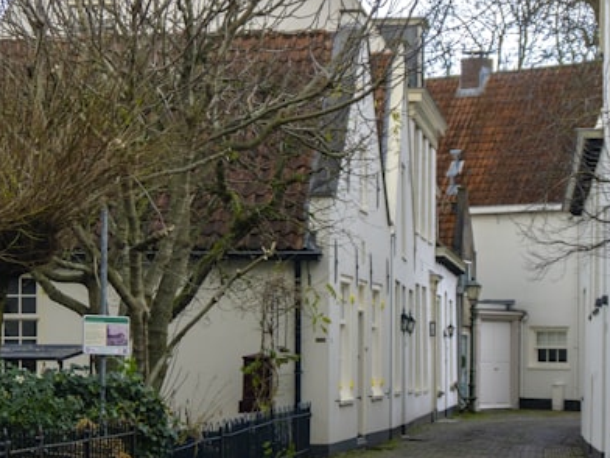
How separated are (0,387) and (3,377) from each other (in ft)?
1.56

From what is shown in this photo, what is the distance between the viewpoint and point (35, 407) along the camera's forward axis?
16.8m

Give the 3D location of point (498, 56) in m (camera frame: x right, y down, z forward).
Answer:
(3.75, -3.33, 34.89)

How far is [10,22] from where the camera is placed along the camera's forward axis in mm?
18946

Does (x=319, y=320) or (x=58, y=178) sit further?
(x=319, y=320)

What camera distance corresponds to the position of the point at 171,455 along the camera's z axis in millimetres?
17584

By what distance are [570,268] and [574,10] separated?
2394cm

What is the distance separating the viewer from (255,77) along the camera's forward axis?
21.2 meters

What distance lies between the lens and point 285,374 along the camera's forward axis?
2846cm

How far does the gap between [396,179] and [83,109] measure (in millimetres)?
22731

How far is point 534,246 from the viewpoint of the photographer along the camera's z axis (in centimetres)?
5450

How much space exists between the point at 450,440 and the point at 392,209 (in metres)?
4.83

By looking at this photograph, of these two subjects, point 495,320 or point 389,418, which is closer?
point 389,418

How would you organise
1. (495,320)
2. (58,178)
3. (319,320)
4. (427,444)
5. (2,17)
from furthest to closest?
(495,320) → (427,444) → (319,320) → (2,17) → (58,178)

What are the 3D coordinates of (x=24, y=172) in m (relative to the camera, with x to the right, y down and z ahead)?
(-2.19, -0.44, 13.76)

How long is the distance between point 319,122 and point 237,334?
6.72 metres

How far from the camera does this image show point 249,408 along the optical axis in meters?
28.0

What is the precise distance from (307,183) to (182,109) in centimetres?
725

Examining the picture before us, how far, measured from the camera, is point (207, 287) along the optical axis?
94.1ft

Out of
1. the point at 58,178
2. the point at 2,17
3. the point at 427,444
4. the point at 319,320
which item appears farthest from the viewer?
the point at 427,444

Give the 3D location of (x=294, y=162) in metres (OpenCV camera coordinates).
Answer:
(-0.16, -1.01, 27.22)

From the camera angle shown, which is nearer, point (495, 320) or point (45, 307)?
point (45, 307)

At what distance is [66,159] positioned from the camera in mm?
13766
